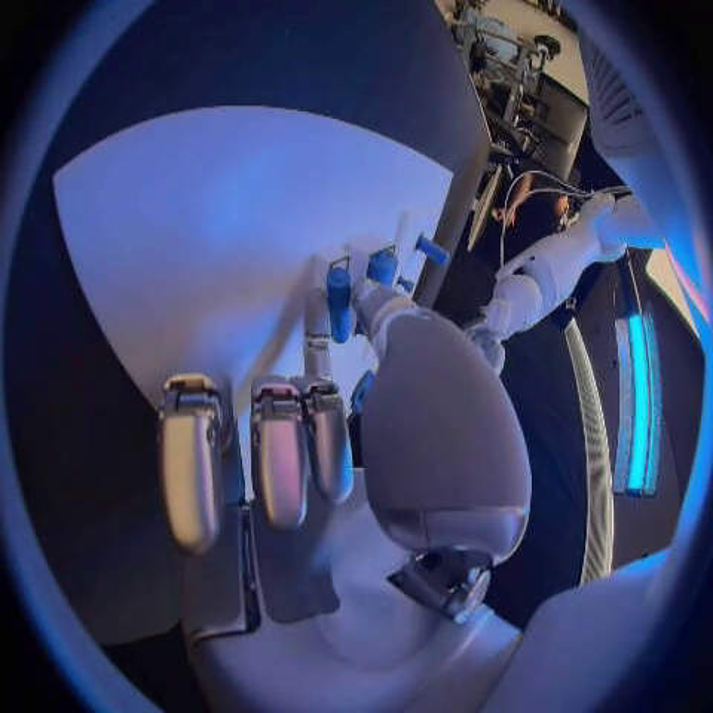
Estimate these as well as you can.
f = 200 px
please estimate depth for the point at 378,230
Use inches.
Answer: Approximately 6.5 inches.
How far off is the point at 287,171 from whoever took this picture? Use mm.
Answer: Approximately 78 millimetres.
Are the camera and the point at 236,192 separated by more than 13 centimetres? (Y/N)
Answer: N.
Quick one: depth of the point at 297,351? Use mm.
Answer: Approximately 158 millimetres.
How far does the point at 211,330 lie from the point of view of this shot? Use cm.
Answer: Approximately 8.6 centimetres.
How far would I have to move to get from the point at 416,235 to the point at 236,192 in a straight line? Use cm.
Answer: Approximately 22.6 centimetres.
